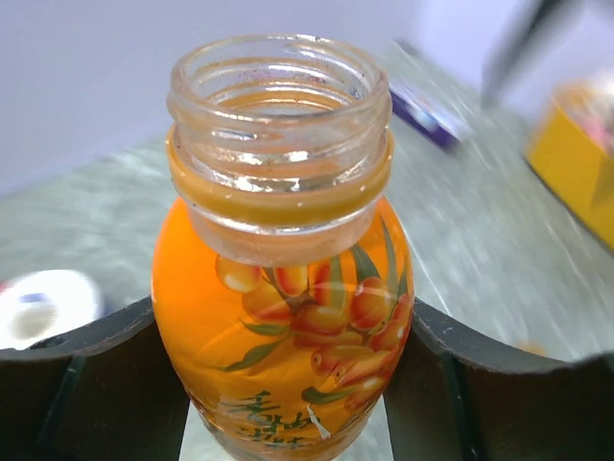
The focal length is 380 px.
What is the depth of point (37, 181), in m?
0.575
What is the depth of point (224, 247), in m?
0.062
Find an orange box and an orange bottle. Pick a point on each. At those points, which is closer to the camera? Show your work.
Orange box: pixel (577, 168), depth ≈ 56.9 cm
Orange bottle: pixel (282, 282), depth ≈ 6.2 cm
Comparison: 6.2 < 56.9
Closer: orange bottle
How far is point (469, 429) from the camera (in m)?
0.063
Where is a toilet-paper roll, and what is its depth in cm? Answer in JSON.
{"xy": [45, 304], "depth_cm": 34.4}
